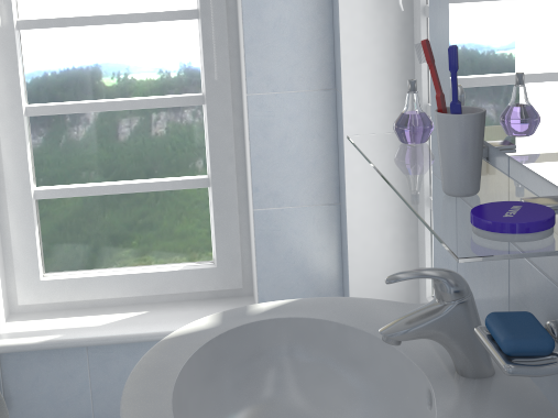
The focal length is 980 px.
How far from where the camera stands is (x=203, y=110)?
291 cm

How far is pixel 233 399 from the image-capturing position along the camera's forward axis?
57.9 inches

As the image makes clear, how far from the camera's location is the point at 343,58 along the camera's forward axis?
2.61 m

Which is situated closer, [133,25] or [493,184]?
[493,184]

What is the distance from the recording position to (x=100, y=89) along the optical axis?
2864mm

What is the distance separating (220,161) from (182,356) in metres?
1.58

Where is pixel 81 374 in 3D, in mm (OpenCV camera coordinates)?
(-577, 483, 2872)

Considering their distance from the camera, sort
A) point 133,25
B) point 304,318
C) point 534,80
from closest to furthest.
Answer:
point 534,80 → point 304,318 → point 133,25

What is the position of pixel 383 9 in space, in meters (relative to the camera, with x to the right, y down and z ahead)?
(0.28, -0.53, 2.58)

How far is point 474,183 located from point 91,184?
77.7 inches

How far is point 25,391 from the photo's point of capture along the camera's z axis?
287 cm

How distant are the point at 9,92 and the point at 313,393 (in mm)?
1685

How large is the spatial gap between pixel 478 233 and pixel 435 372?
0.38 meters

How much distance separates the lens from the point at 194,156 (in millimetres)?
2944

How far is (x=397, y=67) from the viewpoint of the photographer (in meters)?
2.63

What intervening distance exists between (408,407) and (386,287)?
4.69 ft

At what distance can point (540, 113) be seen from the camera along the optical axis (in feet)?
3.74

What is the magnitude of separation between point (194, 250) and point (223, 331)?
1.55 m

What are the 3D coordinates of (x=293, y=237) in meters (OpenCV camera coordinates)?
(0.04, 0.08, 2.83)

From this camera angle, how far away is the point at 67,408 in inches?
114

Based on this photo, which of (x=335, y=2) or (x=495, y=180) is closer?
(x=495, y=180)

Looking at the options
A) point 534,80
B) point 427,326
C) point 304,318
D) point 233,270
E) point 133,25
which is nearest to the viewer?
point 534,80

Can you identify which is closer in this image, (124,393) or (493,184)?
(493,184)
